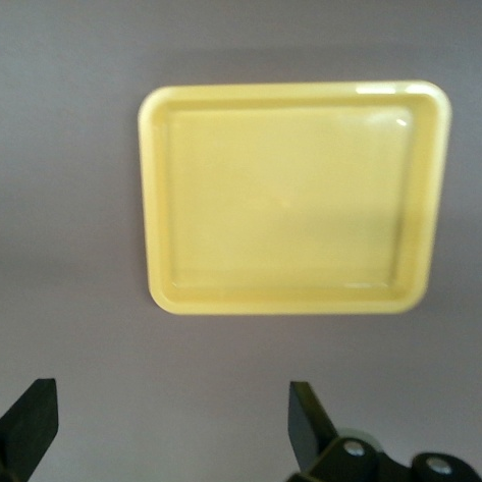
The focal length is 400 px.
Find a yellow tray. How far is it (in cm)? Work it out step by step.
Position in the image: (292, 92)
Endpoints: (142, 200), (439, 196)
Span in pixels = sqrt((439 - 142)^2 + (200 - 196)^2) = 297 px
Physical span ≈ 33.6 cm
Depth = focal length * physical span / span in pixels = 400 * 33.6 / 297 = 45.3 cm
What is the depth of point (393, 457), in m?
0.563
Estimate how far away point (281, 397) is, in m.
0.545
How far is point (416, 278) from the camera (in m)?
0.467
